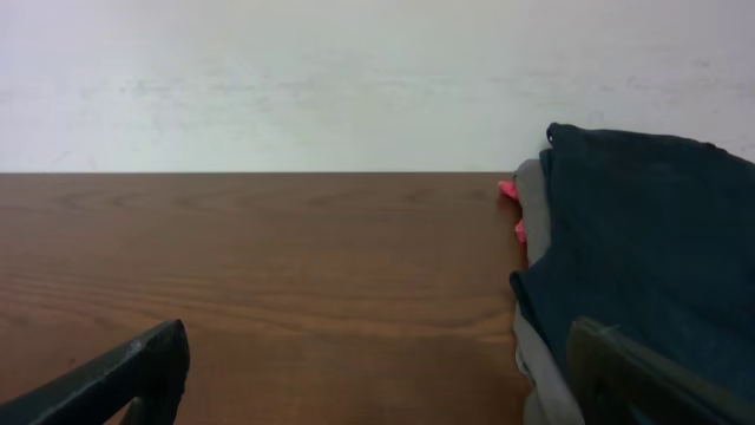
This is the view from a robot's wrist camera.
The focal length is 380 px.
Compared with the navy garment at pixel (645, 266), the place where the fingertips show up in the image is lower.
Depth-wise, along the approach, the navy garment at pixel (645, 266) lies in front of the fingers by 198 mm.
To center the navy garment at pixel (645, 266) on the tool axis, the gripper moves 225 mm to the right and 101 mm down.
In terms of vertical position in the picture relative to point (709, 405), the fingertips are further up.
